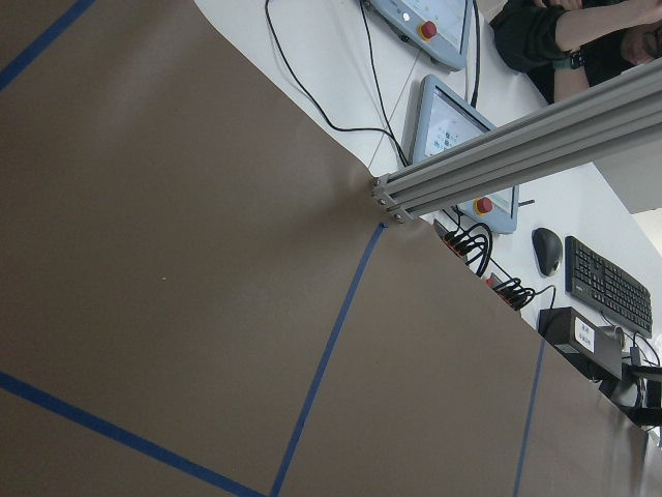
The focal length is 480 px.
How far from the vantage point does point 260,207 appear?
20.66 inches

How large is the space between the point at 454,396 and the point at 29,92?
0.597 meters

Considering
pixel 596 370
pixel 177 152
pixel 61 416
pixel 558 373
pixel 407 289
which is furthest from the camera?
pixel 596 370

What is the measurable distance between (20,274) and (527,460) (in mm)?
715

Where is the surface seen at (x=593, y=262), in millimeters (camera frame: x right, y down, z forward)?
(648, 30, 1185)

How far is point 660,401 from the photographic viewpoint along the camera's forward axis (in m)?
1.154

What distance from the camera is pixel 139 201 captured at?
44.7 centimetres

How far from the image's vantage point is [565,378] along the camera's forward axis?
0.839m

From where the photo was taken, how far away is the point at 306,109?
2.406ft

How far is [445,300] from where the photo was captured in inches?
26.88

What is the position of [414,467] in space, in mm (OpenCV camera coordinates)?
(103, 267, 591)

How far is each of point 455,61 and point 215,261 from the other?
70.7cm

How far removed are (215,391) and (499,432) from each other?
1.480ft

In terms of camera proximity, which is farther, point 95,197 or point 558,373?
point 558,373

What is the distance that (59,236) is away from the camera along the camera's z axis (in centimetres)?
40.1

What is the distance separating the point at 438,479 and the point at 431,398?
3.95 inches

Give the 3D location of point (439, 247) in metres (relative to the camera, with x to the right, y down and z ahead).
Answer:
(0.157, -0.004, 0.696)

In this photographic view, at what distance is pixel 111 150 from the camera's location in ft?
1.441

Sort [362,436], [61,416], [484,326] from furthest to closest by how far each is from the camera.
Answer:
[484,326] > [362,436] > [61,416]

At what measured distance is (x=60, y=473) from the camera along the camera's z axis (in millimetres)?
372

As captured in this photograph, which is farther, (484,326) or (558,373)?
(558,373)

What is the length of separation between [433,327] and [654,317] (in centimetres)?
109.1

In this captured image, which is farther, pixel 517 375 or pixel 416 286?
pixel 517 375
